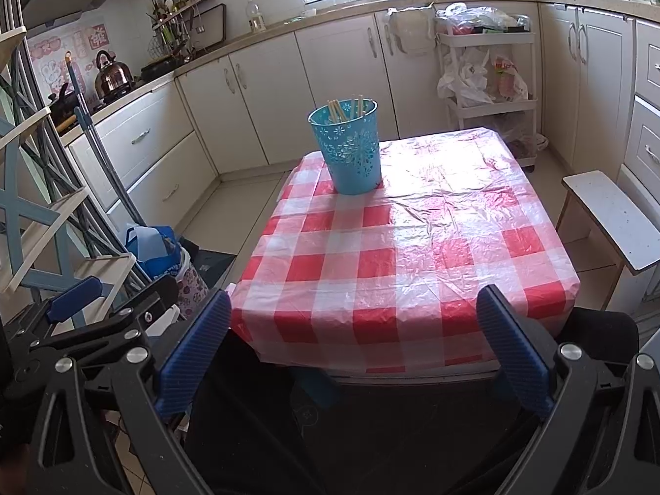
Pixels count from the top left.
- Say which is nearer to the lens: the cloth at pixel (402, 251) or the chopsticks at pixel (335, 110).
- The cloth.
- How wide is the holder at pixel (350, 148), for grasping purposes? [inches] No need to be exact.
- Approximately 4 in.
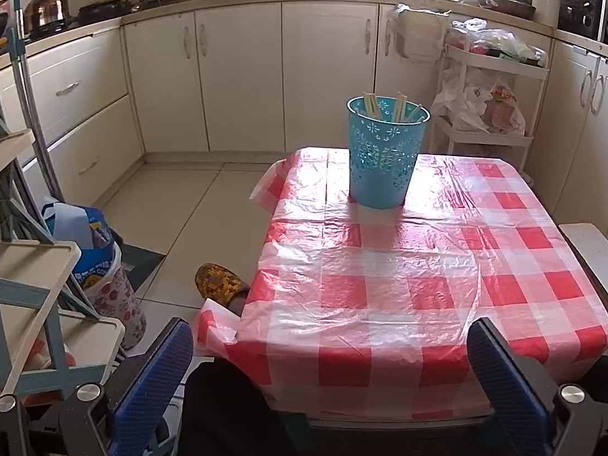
- Say which is nearer to the lens: the bag at pixel (93, 253) or the cart at pixel (492, 139).
- The bag.
- How wide is the light blue perforated holder at pixel (384, 156), for grasping purposes? [inches] No need to be exact.
- Approximately 4 in.
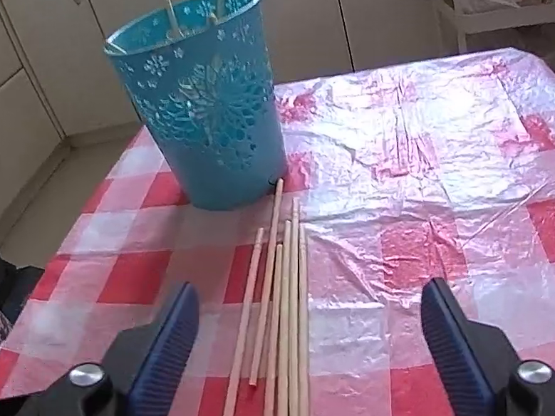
- Say which is nearer to the lens: the table at pixel (521, 216) or the rack at pixel (515, 18).
- The table.
- How wide is the basket at pixel (204, 110), for grasping purposes? [inches] No need to be exact.
- Approximately 4 in.
